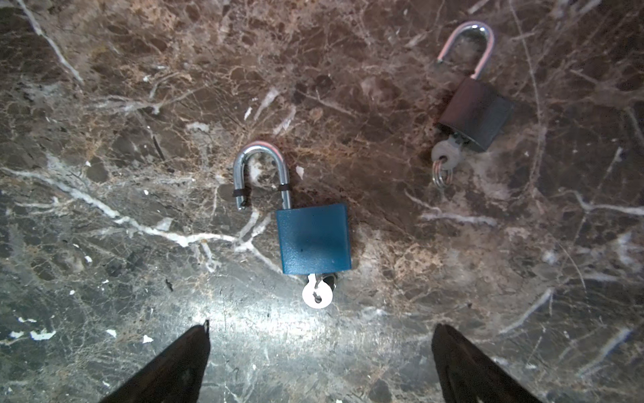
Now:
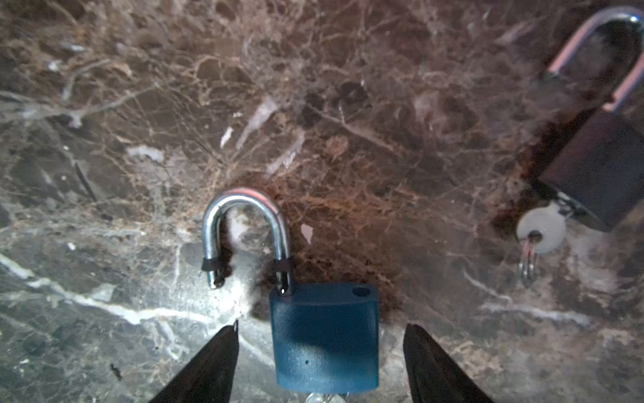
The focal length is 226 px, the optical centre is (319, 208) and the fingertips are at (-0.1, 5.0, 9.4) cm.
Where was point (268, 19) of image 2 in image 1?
[272, 43]
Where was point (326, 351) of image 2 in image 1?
[314, 241]
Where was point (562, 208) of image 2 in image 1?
[457, 139]
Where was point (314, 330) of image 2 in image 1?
[306, 228]
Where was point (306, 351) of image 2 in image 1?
[301, 242]
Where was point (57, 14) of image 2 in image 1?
[150, 49]
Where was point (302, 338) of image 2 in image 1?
[298, 234]
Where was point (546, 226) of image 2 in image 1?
[448, 151]
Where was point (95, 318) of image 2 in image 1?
[157, 244]
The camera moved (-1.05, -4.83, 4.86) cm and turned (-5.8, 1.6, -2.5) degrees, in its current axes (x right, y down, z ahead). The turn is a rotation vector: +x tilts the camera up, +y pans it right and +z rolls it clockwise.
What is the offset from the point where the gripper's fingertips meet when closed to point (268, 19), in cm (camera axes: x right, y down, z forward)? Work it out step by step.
Match in image 1: (272, 43)
Lens distortion: small, but non-square pixels can throw off triangulation
Depth ~ 8.4 cm
Right of the camera ~ -1.9 cm
Down from the camera ~ -6.6 cm
Offset = (right, down, depth) - fingertips = (-1.9, -6.6, 8.4) - (-0.1, 5.0, 9.4) = (-1.8, -11.6, -1.0) cm
Would closing now pinch that exact spot? no
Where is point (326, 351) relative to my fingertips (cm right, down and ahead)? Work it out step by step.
Match in image 1: (314, 241)
Lens distortion: small
Corrected for the turn = (314, 241) rotated by (5.8, -1.6, 2.5) degrees = (307, 218)
Parallax in y = 218 - 351 = -133 px
Pixels from centre = 218 - 208 = 10 px
Depth = (focal length * move down - pixels from centre * move ahead) / parallax = (226 * (-4.83) - 10 * 4.86) / (-133) = (-1091.58 - 48.6) / (-133) = -1140.18 / (-133) = 8.6 cm
Right of the camera ~ 0.3 cm
Down from the camera ~ 5.0 cm
Offset = (right, down, depth) - fingertips = (0.3, 5.0, 8.6) - (-0.1, 5.0, 9.4) = (0.4, 0.0, -0.8) cm
Would closing now pinch that exact spot? yes
